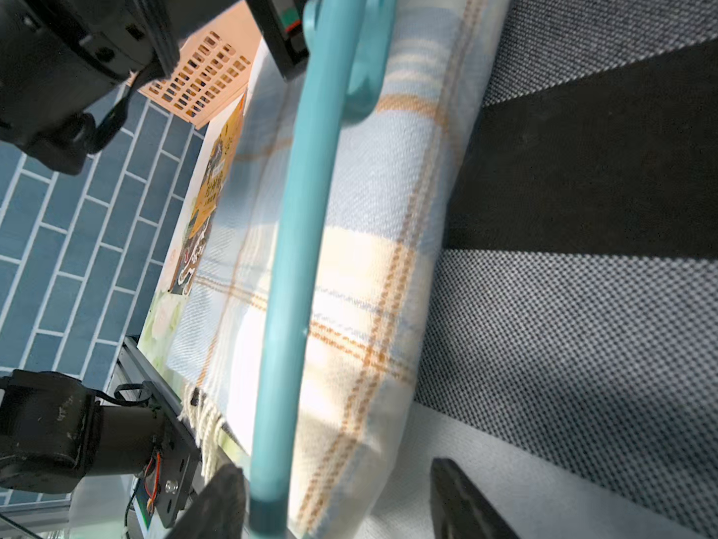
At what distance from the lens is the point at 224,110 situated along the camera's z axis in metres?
0.535

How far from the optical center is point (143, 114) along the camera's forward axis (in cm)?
57.2

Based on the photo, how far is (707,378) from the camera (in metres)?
0.105

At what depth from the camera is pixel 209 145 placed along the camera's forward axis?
1.755 feet

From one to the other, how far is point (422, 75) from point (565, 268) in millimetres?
94

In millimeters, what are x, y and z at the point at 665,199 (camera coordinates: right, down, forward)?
(102, -22, 124)

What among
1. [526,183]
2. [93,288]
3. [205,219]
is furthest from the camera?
[93,288]

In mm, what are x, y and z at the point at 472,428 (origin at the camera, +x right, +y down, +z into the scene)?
(46, 62, 141)

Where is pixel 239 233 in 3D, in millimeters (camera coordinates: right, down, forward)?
(-89, -24, 241)

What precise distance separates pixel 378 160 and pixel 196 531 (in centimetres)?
13.3

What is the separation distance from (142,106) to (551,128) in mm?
661

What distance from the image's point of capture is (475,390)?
0.473ft

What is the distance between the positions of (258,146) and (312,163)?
0.677 feet

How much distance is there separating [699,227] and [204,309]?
27.4 centimetres

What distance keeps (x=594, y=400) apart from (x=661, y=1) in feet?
0.473

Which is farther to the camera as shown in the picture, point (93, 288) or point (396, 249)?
point (93, 288)

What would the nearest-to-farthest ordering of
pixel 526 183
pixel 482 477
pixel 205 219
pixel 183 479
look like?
pixel 482 477, pixel 526 183, pixel 183 479, pixel 205 219

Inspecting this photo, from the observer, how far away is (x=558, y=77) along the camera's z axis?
161mm

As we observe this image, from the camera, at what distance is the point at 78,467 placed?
0.268 meters

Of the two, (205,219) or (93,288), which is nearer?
(205,219)

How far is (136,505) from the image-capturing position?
34.8cm

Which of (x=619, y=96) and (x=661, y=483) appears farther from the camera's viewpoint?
(x=619, y=96)

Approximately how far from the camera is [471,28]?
16.0cm
